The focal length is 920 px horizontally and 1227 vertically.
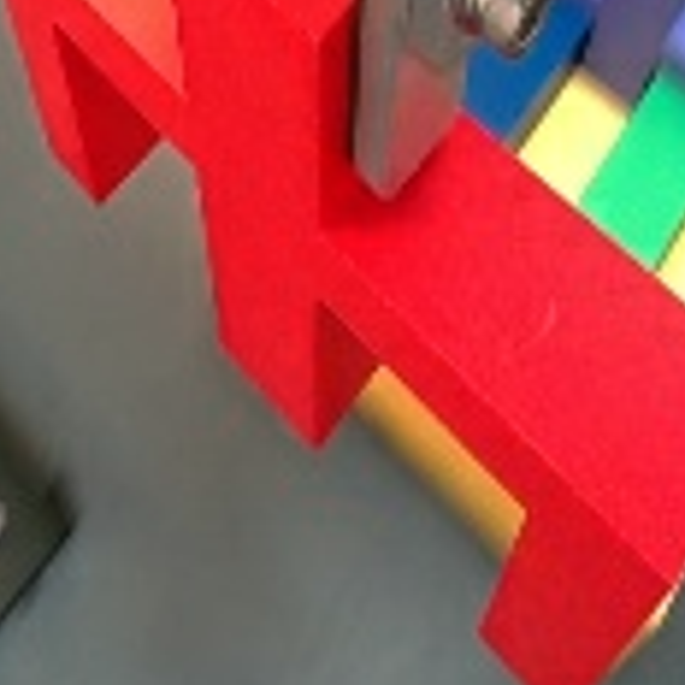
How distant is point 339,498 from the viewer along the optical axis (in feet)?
1.39

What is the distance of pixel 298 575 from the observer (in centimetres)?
41.1

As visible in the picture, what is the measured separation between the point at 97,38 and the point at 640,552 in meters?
0.12

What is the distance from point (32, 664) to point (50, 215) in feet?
0.56

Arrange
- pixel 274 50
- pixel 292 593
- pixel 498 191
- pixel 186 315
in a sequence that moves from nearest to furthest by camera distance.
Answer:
pixel 274 50
pixel 498 191
pixel 292 593
pixel 186 315

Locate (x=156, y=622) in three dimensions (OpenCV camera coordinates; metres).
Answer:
(-0.080, 0.090, 0.397)

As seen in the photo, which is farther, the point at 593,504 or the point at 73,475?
the point at 73,475

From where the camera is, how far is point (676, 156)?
1.330 ft

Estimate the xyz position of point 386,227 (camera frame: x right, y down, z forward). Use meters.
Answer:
(0.007, -0.014, 0.148)

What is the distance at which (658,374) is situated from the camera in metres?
0.14

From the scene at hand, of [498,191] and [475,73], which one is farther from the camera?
[475,73]

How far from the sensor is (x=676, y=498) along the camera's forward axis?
0.435 feet

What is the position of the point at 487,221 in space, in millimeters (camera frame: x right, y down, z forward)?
(23, -15, 148)

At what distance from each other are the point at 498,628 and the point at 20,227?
1.133 feet

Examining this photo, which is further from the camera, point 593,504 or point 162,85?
point 162,85

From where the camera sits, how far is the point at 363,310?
0.494ft

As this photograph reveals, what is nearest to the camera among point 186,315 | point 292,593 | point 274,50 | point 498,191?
point 274,50

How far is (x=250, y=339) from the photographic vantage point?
7.65 inches

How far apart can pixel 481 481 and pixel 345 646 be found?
0.08m

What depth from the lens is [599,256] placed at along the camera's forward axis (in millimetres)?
146

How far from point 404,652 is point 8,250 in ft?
0.79

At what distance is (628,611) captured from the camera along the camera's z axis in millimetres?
141

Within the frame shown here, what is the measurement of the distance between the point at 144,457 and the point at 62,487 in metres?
0.05
